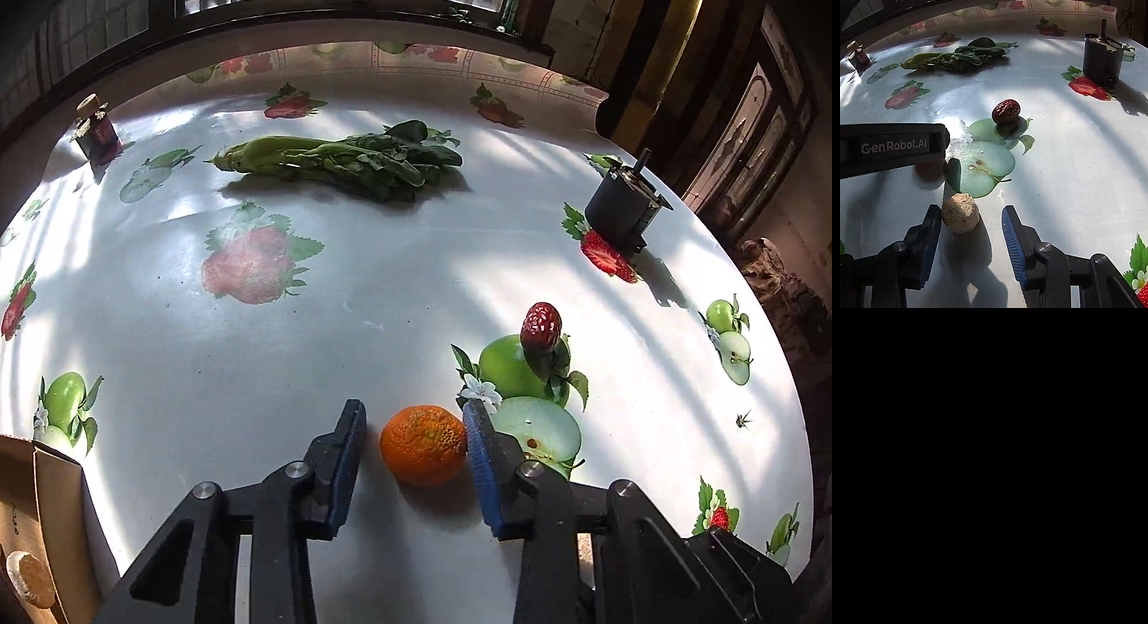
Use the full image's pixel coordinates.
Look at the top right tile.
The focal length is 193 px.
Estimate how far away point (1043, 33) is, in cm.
35.2
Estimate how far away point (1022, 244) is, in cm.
7.9
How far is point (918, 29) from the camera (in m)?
0.451
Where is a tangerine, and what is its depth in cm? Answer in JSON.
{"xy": [927, 170], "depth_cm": 16.7}
